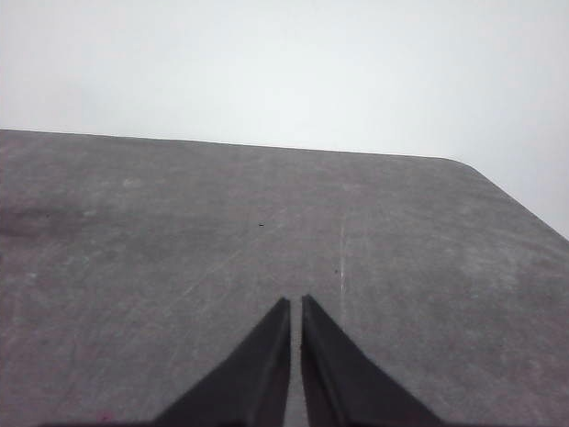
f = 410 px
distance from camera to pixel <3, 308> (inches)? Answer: 13 inches
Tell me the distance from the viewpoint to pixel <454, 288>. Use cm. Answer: 39 centimetres
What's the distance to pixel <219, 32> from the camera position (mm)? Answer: 638 millimetres
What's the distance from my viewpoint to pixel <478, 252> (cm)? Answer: 46 centimetres
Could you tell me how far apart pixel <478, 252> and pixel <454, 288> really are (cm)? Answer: 9 centimetres
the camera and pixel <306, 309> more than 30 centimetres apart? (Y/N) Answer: N
